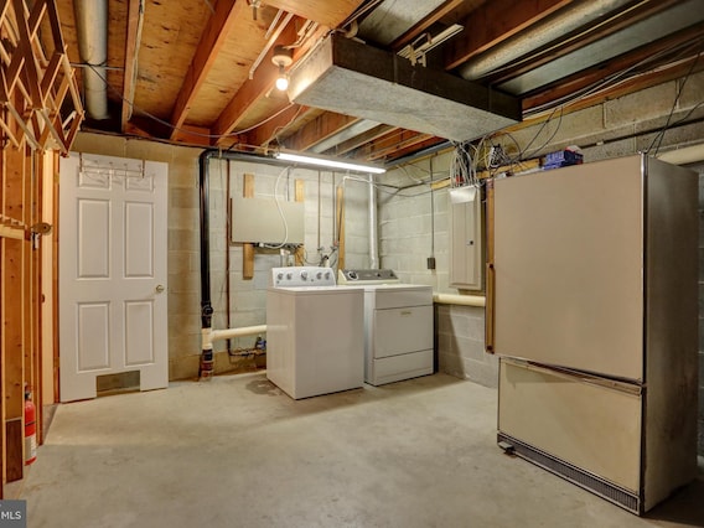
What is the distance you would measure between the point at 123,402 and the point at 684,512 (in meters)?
3.71

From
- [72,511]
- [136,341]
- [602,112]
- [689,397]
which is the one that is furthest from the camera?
[136,341]

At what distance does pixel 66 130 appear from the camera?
2974 millimetres

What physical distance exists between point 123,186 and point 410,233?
2.97 meters

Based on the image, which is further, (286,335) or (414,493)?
(286,335)

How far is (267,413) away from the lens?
2.97 metres

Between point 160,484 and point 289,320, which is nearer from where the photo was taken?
point 160,484

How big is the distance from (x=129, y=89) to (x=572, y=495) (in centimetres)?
365

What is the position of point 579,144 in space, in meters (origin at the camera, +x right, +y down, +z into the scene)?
(1.69, -0.89, 2.95)

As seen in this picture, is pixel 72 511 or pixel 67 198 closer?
pixel 72 511

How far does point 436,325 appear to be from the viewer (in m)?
4.19

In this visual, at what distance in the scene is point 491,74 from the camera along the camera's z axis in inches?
101

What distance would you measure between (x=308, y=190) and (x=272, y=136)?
96cm

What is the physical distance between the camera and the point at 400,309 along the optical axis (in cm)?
380

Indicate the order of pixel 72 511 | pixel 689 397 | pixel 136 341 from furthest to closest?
1. pixel 136 341
2. pixel 689 397
3. pixel 72 511

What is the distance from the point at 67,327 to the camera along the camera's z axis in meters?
3.15

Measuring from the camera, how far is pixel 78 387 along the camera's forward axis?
318cm

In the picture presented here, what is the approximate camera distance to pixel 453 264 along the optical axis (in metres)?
3.86

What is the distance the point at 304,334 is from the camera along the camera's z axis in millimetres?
3273

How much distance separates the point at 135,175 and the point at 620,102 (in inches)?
153

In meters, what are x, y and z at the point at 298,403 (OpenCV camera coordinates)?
(-0.45, 1.15, 3.19)

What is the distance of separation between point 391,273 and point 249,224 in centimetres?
170

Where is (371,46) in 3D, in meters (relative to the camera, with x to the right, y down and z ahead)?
(0.10, -1.20, 2.13)
